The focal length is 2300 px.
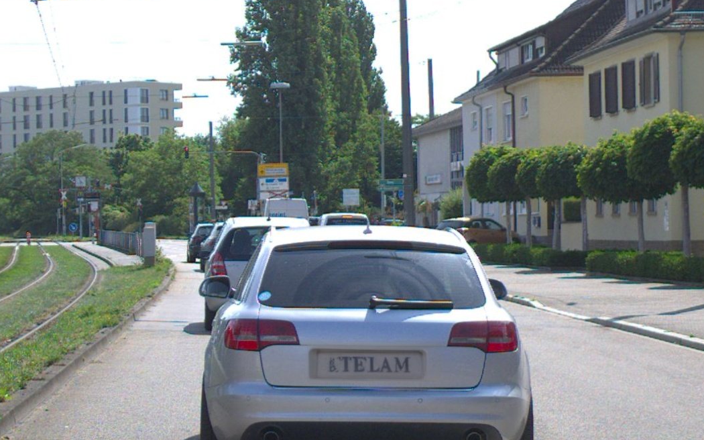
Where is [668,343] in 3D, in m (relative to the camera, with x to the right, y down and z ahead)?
(3.81, 1.48, 27.71)

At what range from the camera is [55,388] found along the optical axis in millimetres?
18408

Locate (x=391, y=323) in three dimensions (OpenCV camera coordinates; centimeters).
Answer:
(20, 53, 1171)

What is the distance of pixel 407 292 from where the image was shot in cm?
1181

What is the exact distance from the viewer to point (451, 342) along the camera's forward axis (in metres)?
11.7

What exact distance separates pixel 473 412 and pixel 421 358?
39 cm

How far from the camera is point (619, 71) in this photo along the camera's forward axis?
243ft

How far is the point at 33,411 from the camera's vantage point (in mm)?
16653

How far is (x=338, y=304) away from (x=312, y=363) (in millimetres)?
933

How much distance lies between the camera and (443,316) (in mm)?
11853

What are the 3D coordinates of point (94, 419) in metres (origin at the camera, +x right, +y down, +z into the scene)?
(-1.91, 1.47, 17.03)

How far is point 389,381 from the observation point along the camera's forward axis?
11.7 m

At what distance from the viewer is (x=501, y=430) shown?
38.3 feet

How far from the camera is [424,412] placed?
1154 centimetres

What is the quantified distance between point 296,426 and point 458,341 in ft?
3.06

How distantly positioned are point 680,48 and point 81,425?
168 feet

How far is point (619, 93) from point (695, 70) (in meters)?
9.36
